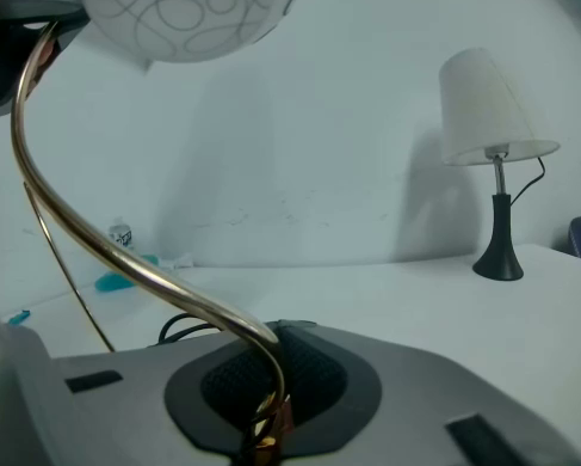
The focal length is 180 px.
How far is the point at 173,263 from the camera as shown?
48.4cm

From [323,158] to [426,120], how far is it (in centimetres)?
25.7

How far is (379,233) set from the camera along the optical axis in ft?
1.232

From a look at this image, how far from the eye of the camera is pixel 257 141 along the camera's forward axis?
0.409 metres

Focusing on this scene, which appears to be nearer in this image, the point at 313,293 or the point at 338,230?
the point at 313,293

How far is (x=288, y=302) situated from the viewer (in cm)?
25.8

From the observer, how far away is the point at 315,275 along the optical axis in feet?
1.143

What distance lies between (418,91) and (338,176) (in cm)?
28.9

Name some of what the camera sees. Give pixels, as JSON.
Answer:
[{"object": "shade", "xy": [143, 11]}]

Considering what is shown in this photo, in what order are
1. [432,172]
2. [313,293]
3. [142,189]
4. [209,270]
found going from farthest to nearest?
[142,189] → [209,270] → [432,172] → [313,293]

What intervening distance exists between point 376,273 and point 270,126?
403 mm

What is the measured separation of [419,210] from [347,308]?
11.04 inches

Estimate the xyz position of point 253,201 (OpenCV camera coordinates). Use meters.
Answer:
(-0.091, -0.078, 0.432)

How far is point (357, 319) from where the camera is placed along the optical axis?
20.0cm

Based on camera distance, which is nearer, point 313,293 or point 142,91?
point 313,293

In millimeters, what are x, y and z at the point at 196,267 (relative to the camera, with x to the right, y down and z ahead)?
(-281, 103, 492)

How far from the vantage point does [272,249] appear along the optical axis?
438 mm

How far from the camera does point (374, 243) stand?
1.249 ft
